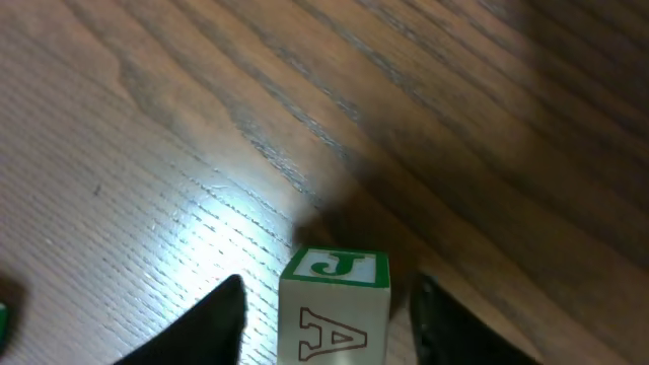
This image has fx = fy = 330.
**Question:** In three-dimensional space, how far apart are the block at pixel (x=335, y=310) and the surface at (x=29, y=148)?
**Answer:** about 134 millimeters

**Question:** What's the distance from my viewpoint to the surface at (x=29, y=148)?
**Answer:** about 127 millimeters

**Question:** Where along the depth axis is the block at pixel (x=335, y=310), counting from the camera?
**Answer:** about 80 millimeters

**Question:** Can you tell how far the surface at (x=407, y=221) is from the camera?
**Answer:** about 111 millimeters

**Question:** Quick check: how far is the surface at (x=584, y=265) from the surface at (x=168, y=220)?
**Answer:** about 144 millimeters

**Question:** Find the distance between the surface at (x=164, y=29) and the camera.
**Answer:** about 115 millimeters

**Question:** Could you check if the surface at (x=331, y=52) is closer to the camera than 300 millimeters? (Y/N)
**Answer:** Y

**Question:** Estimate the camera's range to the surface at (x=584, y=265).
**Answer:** about 106 millimeters

